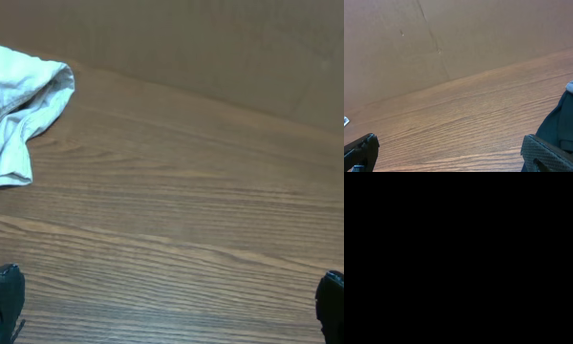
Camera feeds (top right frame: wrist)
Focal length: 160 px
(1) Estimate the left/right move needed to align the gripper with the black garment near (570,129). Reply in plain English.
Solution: Relative to the jaws, the side-to-side position of the black garment near (570,129) is 0.194 m right.
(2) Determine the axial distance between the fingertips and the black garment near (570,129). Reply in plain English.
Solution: Projected onto the approach axis, the distance from the fingertips to the black garment near (570,129) comes to 0.125 m.
